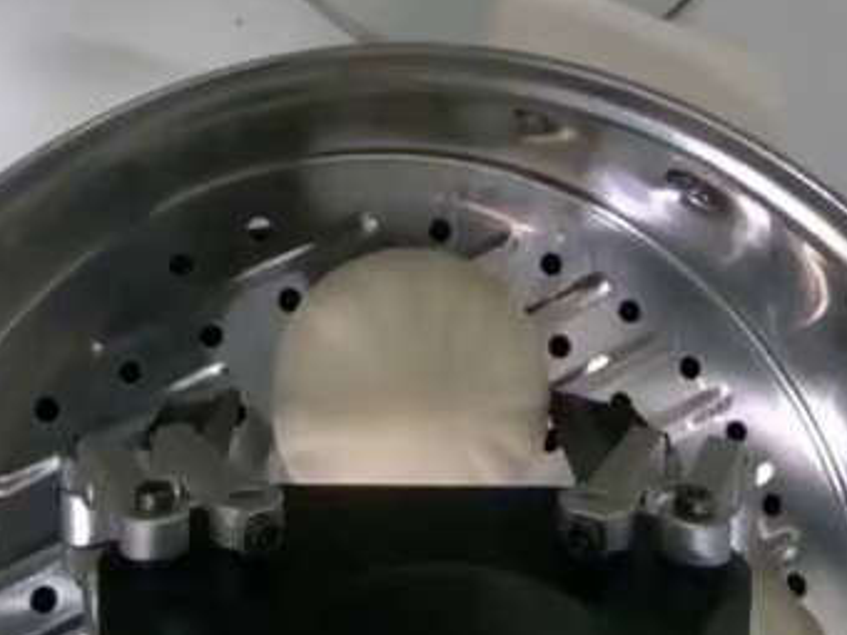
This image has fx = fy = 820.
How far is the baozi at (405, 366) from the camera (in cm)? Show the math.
Actual size ≈ 8.1 cm
Opposite edges: (272, 366), (549, 366)
Size in the image = 549 − 272 = 277 px
Depth = focal length × actual size / size in the image = 820 × 8.1 / 277 = 24.0 cm
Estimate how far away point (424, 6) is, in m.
0.417
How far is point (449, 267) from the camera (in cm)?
24.3
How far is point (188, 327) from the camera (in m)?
0.239
